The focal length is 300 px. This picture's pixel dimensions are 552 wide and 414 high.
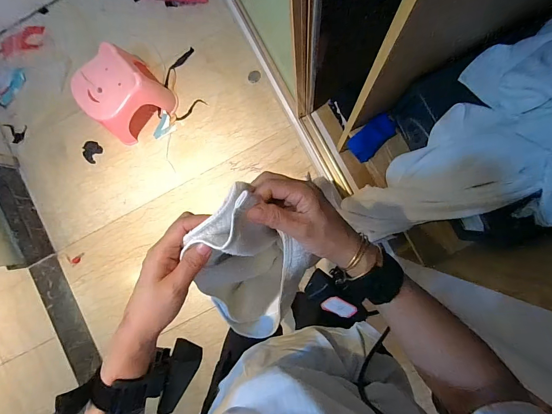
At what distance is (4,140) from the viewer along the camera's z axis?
4.865ft

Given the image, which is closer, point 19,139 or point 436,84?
point 436,84

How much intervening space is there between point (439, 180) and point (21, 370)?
210.9cm

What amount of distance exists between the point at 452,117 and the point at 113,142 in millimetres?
1417

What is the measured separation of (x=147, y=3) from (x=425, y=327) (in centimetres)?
178.7

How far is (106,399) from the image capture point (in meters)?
0.26

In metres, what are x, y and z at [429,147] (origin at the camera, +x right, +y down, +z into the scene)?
(0.381, -0.148, 0.742)

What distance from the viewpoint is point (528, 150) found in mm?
606

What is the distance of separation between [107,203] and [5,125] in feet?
2.25

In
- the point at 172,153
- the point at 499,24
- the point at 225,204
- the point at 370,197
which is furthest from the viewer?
the point at 172,153

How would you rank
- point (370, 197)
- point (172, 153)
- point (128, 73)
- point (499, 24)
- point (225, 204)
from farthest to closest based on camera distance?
point (172, 153), point (128, 73), point (370, 197), point (499, 24), point (225, 204)

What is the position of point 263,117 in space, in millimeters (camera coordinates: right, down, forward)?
(-58, -407, 1370)

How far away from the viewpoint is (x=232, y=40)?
141.7cm

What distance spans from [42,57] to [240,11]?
107.1 cm

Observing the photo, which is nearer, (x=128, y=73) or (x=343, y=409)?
(x=343, y=409)

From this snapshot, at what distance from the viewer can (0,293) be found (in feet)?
4.82

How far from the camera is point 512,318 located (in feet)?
1.46

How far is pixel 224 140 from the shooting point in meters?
1.39

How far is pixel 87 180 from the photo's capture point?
4.766 feet

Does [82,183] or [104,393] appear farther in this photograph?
[82,183]

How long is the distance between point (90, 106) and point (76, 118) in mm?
343

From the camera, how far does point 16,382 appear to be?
1.55 m

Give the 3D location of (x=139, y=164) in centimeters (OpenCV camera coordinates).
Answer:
(-64.6, -20.2, 142.2)
